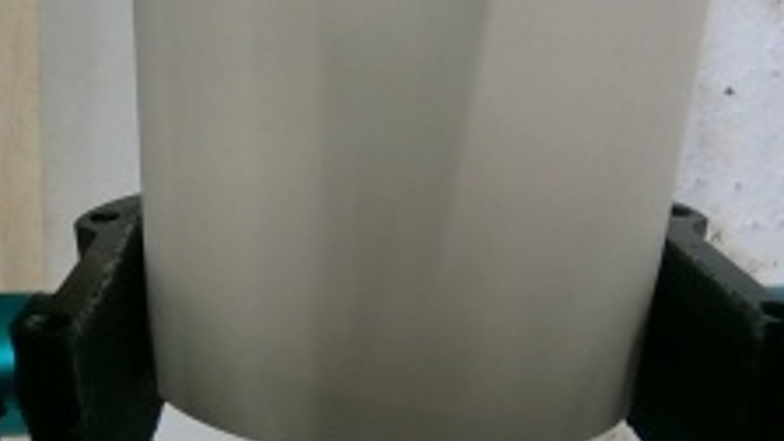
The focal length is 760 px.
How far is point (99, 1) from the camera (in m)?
0.189
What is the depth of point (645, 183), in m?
0.069
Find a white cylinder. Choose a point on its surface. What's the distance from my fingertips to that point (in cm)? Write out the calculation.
Where the fingertips would meet: at (381, 330), depth ≈ 11.2 cm
White cylinder: at (421, 26), depth ≈ 5.8 cm
Ahead = object depth − fingertip depth = 5.8 − 11.2 = -5.4 cm
Right of the fingertips ≈ -0.1 cm
Down from the fingertips ≈ -2.7 cm
Straight-line distance = √(ahead² + right² + down²) = √((-5.4)² + (-0.1)² + (-2.7)²) = 6.0 cm
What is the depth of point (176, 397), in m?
0.077
